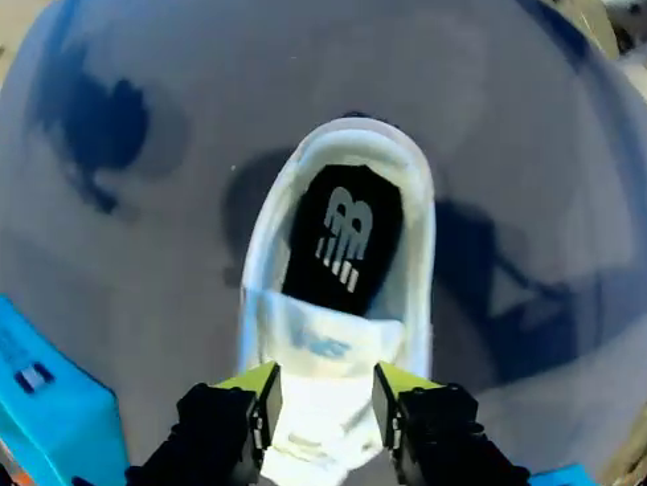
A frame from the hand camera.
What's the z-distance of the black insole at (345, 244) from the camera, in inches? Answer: Maybe 6.4 in.
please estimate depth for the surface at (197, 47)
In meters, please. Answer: 0.199 m from the camera.
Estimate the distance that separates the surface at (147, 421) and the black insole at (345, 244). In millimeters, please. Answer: Around 319 mm.
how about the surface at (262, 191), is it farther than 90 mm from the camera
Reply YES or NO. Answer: YES
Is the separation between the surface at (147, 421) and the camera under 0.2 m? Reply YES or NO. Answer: NO
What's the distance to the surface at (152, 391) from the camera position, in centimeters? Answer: The camera is 23.1 cm from the surface at (152, 391).
